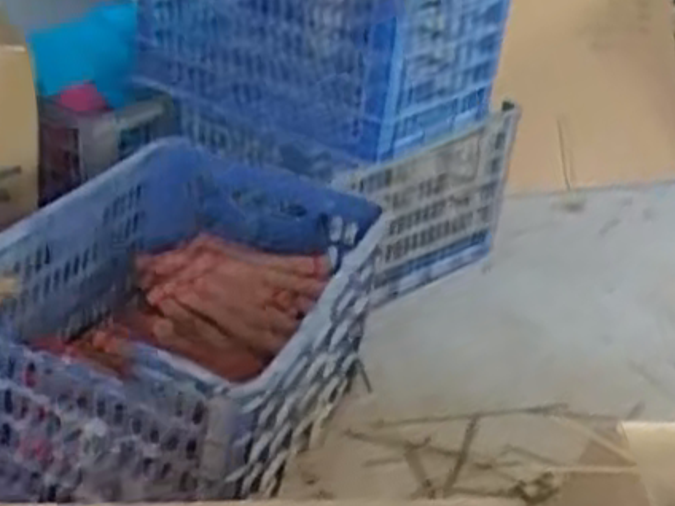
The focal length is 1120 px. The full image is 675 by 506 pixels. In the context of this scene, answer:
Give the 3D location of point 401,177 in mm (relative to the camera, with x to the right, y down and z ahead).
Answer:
(88, -103, 1534)

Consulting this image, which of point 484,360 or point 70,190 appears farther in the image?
point 484,360

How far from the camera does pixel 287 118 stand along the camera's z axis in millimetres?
1487

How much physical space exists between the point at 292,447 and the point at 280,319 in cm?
15.7

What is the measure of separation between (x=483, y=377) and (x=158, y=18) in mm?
721

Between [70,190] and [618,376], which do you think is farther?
[618,376]

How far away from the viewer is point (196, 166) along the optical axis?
143.1 centimetres

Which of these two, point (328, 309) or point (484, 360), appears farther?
point (484, 360)

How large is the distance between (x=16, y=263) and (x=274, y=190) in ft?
1.251

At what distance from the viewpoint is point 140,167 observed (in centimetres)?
136.3

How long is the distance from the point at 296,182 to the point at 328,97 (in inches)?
4.76

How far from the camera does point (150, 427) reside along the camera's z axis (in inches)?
43.10

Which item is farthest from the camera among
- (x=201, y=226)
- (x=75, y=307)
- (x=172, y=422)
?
(x=201, y=226)

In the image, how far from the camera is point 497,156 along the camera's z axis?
169.6cm

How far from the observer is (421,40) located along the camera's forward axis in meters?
1.434

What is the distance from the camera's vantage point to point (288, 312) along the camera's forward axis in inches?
52.42

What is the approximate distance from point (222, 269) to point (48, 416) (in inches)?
11.31

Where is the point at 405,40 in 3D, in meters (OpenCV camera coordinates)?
(0.085, -0.265, 1.402)

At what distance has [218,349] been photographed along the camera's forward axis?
4.364 feet

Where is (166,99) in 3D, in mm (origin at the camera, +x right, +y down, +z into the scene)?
(-253, -227, 1669)

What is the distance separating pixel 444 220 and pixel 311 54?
0.322m

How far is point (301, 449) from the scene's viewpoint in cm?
130.4

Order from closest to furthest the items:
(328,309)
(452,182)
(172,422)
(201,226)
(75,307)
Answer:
1. (172,422)
2. (328,309)
3. (75,307)
4. (201,226)
5. (452,182)
